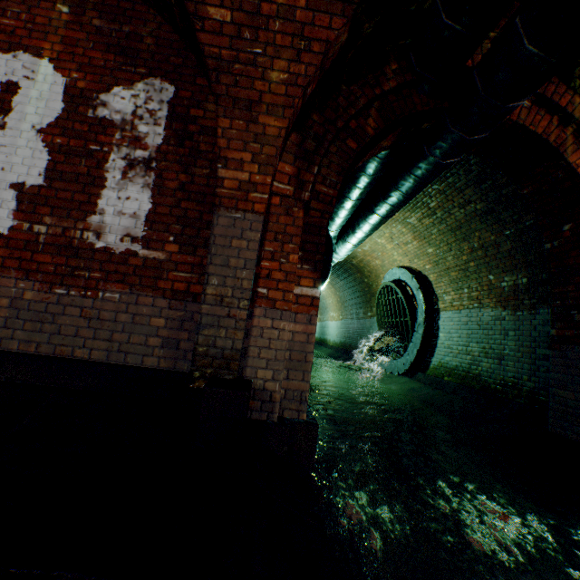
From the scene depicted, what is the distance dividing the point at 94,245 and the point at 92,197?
49 cm

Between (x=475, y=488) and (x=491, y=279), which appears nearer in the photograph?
(x=475, y=488)

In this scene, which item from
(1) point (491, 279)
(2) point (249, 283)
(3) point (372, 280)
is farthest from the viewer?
(3) point (372, 280)

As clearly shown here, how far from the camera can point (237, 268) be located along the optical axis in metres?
2.69

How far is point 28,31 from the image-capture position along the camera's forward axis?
9.89 ft

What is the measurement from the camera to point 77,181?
286 cm

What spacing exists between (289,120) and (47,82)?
2.53 metres

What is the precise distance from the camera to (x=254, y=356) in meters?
2.69

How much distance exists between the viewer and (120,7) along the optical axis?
3127 millimetres

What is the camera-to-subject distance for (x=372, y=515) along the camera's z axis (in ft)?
7.09

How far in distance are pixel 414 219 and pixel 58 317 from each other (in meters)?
7.32

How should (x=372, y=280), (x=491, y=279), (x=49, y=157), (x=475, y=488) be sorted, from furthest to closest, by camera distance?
(x=372, y=280), (x=491, y=279), (x=475, y=488), (x=49, y=157)

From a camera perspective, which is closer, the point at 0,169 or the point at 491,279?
the point at 0,169

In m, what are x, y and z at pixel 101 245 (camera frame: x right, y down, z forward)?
(-1.82, -0.43, 2.81)

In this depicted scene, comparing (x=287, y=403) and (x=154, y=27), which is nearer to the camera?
(x=287, y=403)

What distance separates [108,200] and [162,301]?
1145 millimetres

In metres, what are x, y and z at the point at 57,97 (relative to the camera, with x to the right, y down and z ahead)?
(-2.37, -1.96, 2.95)

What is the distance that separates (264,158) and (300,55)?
0.94 metres

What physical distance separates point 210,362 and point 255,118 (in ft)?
7.57

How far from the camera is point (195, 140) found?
3012 millimetres

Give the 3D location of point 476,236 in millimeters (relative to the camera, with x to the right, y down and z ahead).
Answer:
(3853, -1097, 6000)

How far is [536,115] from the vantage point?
3.39m

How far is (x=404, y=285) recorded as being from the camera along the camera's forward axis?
8.74 m
